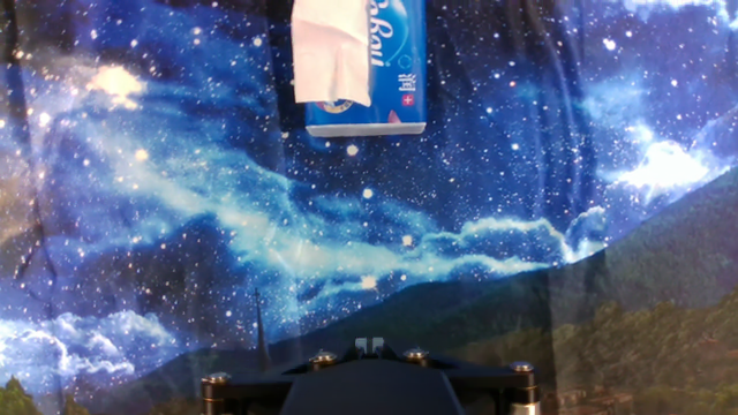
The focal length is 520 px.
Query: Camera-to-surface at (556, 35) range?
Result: 44.1 cm
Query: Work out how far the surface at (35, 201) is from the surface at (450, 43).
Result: 37.3 cm
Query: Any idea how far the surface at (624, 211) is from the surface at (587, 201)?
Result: 3.3 cm
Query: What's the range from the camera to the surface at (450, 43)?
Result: 44.2 cm
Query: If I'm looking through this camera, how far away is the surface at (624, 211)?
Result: 44.8 cm
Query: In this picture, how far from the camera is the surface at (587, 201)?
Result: 44.7 cm
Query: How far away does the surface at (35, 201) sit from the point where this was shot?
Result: 43.6 cm
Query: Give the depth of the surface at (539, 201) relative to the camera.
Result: 44.7 cm
